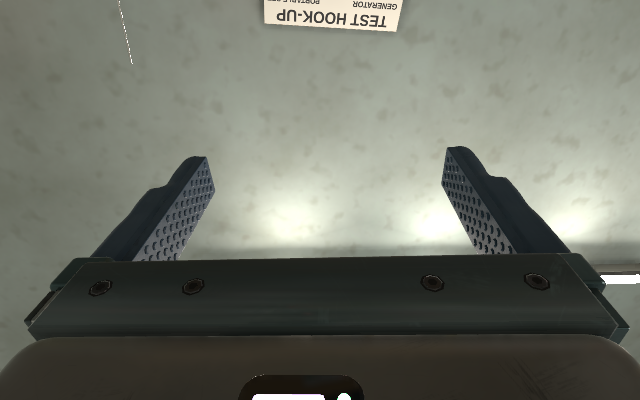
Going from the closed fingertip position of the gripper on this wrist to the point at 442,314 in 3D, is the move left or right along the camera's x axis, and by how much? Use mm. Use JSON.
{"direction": "right", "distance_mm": 20}

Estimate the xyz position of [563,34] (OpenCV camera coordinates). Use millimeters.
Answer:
(599, -407, 837)

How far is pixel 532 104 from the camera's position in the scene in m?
0.896

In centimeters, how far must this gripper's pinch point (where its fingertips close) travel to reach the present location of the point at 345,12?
70.9

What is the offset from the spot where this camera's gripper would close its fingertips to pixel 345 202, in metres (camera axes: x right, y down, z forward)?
(0.068, 0.021, 0.781)

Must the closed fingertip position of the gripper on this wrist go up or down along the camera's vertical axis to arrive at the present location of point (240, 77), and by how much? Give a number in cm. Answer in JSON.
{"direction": "up", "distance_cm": 27.1}

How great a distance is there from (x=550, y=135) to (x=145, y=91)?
1049 mm

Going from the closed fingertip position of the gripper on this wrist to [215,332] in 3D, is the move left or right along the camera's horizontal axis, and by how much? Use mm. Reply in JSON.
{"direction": "left", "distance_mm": 22}

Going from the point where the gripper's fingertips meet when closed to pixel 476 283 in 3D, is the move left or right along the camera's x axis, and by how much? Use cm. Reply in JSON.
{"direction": "right", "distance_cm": 2.9}

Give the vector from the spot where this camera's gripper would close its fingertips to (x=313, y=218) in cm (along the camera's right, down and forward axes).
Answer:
(-2.1, 6.6, 78.9)

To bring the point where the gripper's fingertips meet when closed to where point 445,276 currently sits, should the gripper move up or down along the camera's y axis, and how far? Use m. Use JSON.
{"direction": "down", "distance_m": 0.030}

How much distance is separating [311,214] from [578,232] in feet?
2.798

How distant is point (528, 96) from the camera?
2.910 feet

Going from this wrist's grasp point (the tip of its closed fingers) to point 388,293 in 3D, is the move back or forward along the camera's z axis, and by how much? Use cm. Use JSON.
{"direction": "back", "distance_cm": 9.5}

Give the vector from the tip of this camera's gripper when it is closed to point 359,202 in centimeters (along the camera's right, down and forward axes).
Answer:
(10.8, 2.1, 78.6)

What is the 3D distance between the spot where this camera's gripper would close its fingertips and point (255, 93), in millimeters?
706

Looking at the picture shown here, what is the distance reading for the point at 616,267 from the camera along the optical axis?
1120 mm

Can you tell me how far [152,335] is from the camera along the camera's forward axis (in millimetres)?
66

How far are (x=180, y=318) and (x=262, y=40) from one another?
0.806m

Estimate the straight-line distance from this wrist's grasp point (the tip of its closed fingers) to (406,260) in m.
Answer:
0.093
